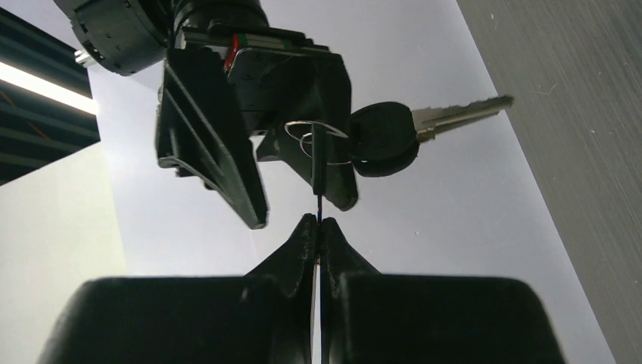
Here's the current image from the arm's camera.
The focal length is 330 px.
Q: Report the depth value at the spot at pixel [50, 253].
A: 92.9 cm
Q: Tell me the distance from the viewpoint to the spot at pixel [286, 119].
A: 19.5 cm
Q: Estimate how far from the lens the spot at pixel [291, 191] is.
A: 73.2 cm
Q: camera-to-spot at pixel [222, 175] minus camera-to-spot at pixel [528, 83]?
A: -35.7 cm
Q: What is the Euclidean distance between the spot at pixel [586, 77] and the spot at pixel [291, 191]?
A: 53.4 cm
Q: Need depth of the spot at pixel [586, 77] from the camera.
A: 37.6 cm
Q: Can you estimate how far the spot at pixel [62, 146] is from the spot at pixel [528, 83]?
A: 231.1 cm
